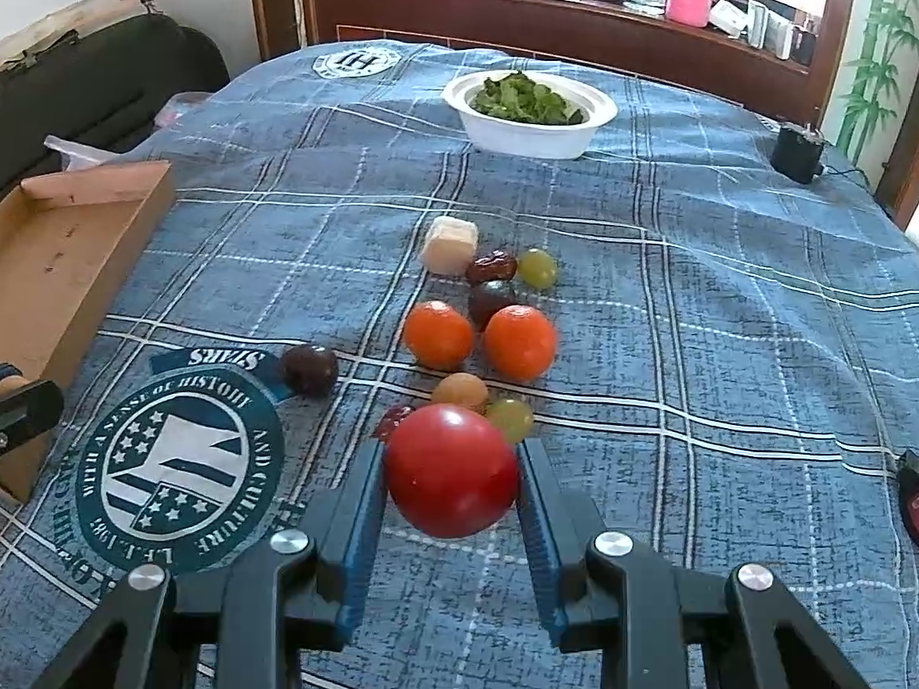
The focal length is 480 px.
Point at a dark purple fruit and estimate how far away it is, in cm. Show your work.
Location: (307, 365)
Opposite edges: (309, 344), (309, 396)
Apparent size = 396 - 344 = 52 px
True size ≈ 2.5 cm
Depth = focal length · true size / apparent size = 480 · 2.5 / 52 = 23.1 cm
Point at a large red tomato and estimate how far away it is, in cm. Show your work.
Location: (451, 472)
Opposite edges: (405, 419), (492, 523)
Apparent size = √((492 - 405)² + (523 - 419)²) = 136 px
True size ≈ 3.2 cm
Depth = focal length · true size / apparent size = 480 · 3.2 / 136 = 11.3 cm
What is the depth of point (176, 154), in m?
0.39
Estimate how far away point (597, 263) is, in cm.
29.6
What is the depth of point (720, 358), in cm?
24.2
